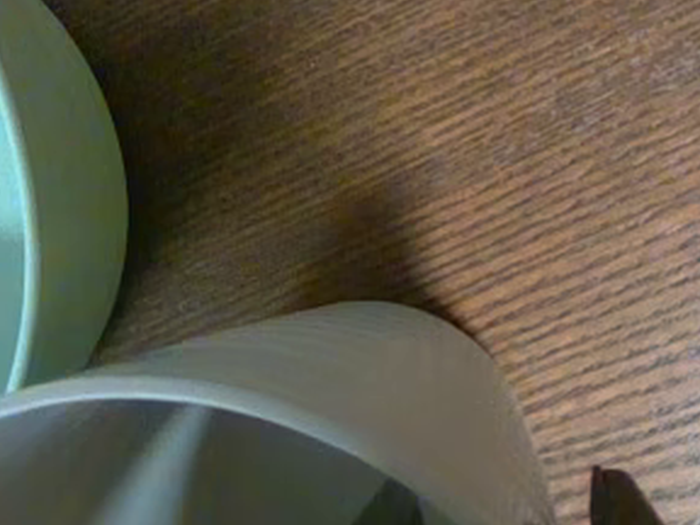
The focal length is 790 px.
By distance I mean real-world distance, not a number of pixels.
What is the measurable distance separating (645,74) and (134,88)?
91 millimetres

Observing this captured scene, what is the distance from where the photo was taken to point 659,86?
128mm

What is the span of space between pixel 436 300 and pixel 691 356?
4.7cm

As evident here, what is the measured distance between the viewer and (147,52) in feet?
0.487

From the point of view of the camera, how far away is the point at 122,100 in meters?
0.151

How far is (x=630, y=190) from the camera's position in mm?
132

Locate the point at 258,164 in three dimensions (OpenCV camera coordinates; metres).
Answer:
(-0.016, -0.018, 0.147)

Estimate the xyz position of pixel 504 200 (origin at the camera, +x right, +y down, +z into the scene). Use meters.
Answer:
(0.028, -0.011, 0.138)

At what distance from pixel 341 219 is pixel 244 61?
0.108 ft

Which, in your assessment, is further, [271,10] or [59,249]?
[271,10]

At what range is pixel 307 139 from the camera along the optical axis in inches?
5.67

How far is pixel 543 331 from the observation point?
0.458 ft

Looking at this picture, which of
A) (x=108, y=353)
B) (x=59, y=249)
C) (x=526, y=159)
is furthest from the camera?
(x=108, y=353)

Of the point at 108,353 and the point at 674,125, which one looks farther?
the point at 108,353

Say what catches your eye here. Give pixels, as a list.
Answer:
- grey cup [154, 501]

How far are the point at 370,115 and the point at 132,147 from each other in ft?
0.146

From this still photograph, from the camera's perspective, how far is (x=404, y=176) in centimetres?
14.1

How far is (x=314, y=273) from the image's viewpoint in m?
0.148
